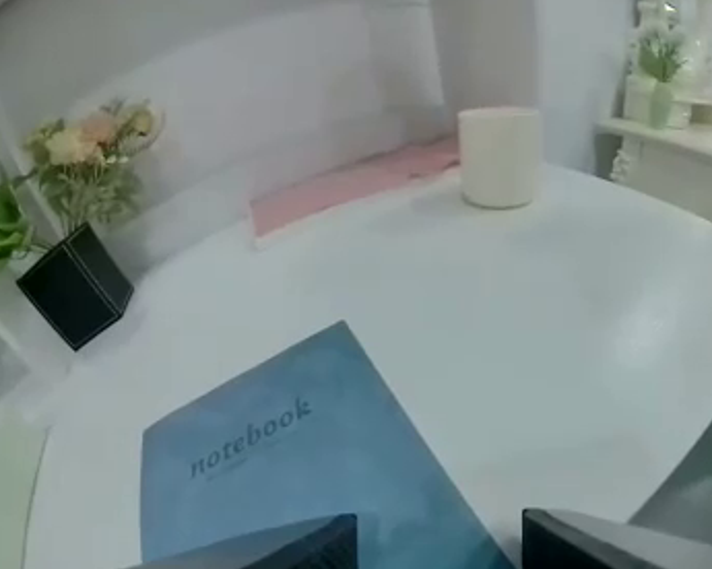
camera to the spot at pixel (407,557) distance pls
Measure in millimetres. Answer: 80 millimetres.
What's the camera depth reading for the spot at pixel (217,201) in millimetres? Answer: 529 millimetres.
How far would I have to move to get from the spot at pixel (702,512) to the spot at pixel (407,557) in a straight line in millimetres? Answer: 120 millimetres.
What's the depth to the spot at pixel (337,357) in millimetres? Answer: 177 millimetres.
